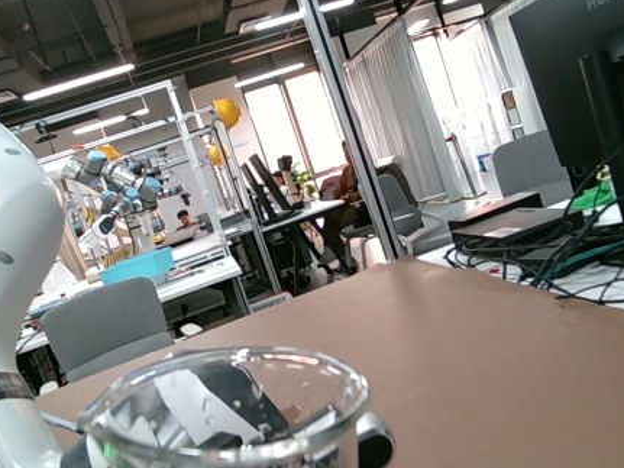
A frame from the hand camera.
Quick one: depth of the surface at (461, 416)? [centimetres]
58.9 cm

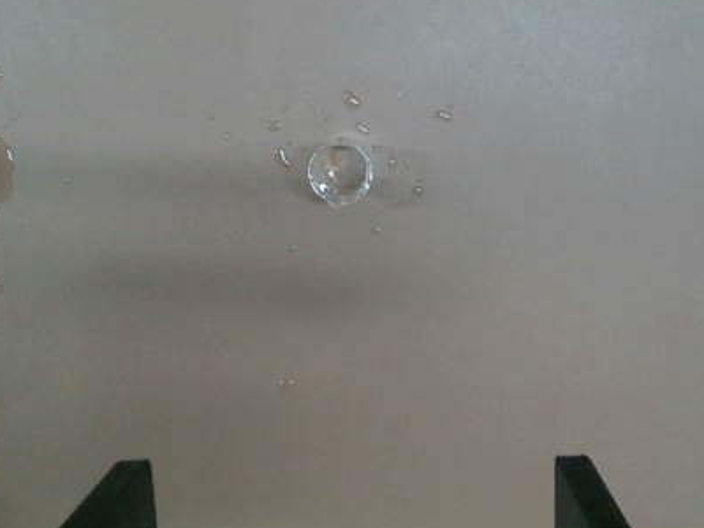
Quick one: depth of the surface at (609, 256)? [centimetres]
59.6 cm

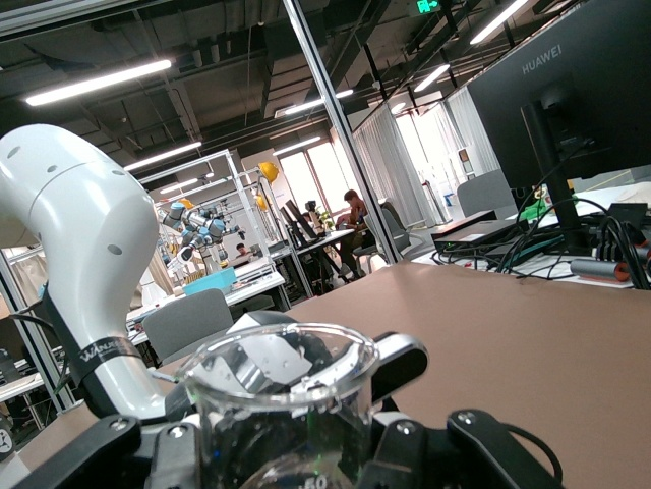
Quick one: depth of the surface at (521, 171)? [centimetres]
101.3 cm

